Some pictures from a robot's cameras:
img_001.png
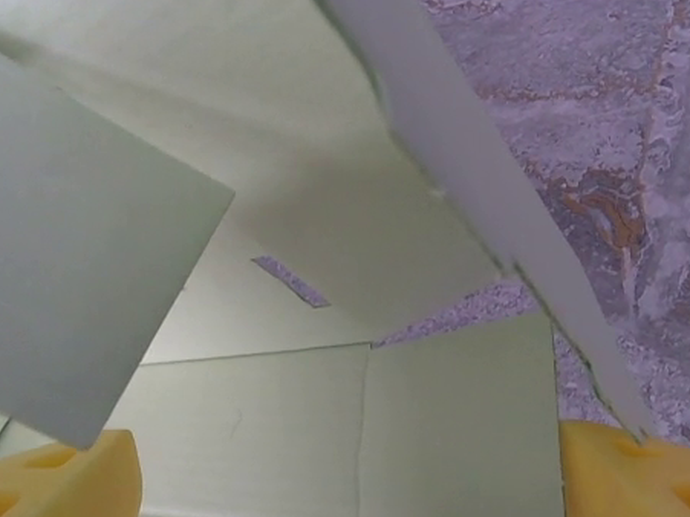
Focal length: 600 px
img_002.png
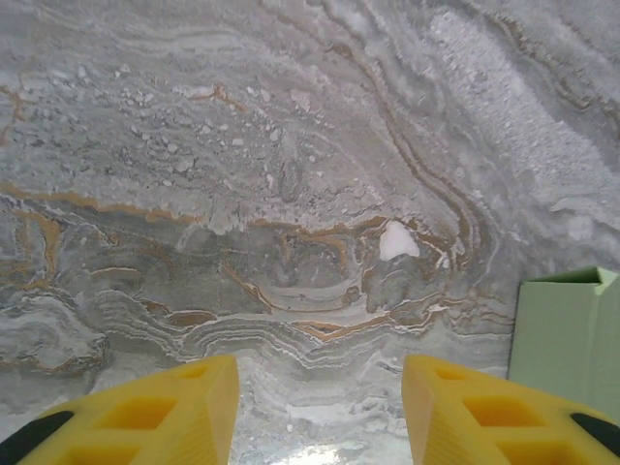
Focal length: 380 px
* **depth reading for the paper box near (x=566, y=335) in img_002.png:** 17 centimeters
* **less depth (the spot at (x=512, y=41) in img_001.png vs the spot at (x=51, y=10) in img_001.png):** the spot at (x=51, y=10) in img_001.png
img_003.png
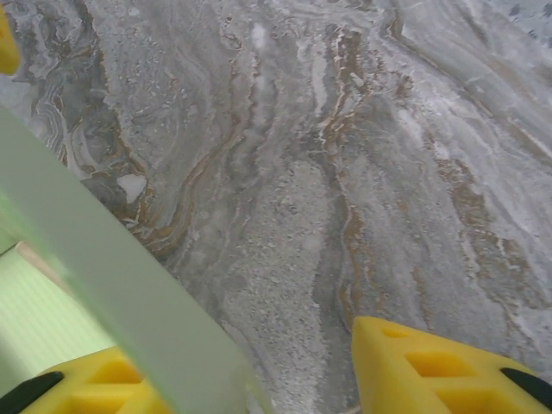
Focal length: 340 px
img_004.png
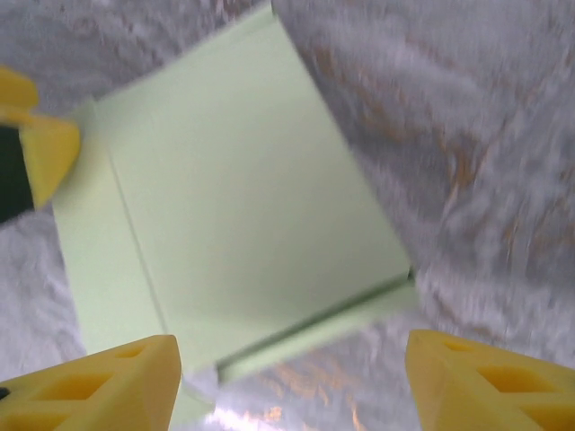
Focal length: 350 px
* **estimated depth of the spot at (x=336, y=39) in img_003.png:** 31 centimeters
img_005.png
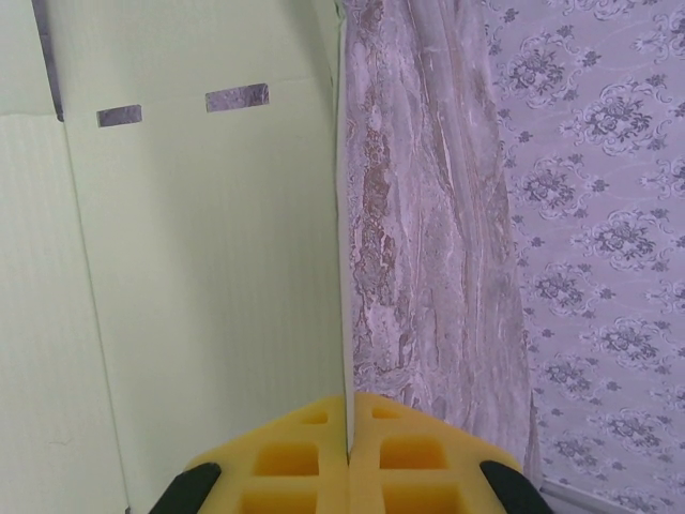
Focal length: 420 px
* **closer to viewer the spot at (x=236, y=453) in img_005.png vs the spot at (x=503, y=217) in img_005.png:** the spot at (x=236, y=453) in img_005.png
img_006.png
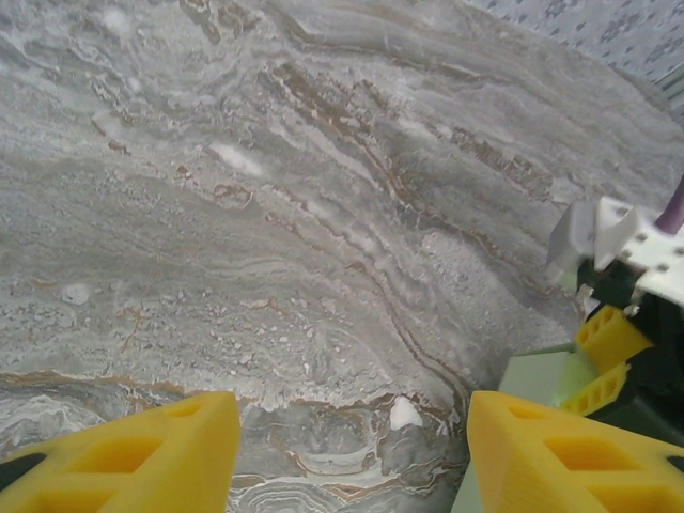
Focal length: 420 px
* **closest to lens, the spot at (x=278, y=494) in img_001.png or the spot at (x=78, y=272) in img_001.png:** the spot at (x=78, y=272) in img_001.png
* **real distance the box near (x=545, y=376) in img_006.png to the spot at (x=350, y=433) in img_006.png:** 12 centimeters
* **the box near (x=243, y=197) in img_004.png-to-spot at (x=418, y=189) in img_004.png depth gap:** 4 centimeters
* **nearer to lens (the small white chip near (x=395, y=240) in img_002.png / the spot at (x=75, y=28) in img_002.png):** the spot at (x=75, y=28) in img_002.png
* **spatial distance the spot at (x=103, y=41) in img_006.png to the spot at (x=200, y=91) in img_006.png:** 6 centimeters
